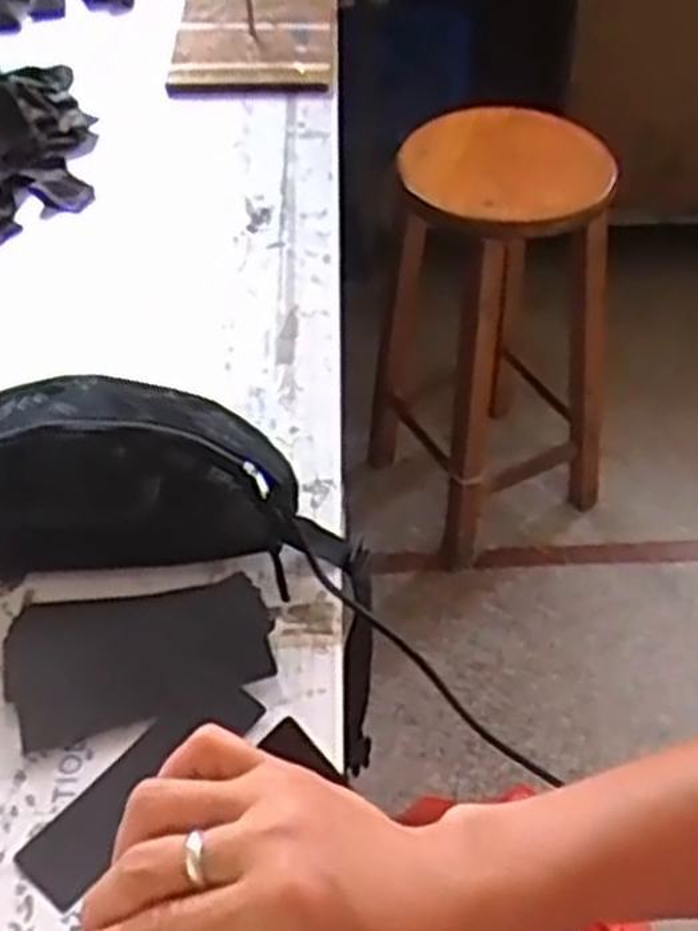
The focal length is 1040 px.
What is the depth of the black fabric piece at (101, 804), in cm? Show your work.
Opposite edges: (238, 685), (36, 889)
True span ≈ 16.2 cm
Span in pixels = √((238 − 36)² + (889 − 685)²) = 287 px
Distance = focal length × true span ÷ span in pixels = 1040 × 16.2 ÷ 287 = 58.7 cm
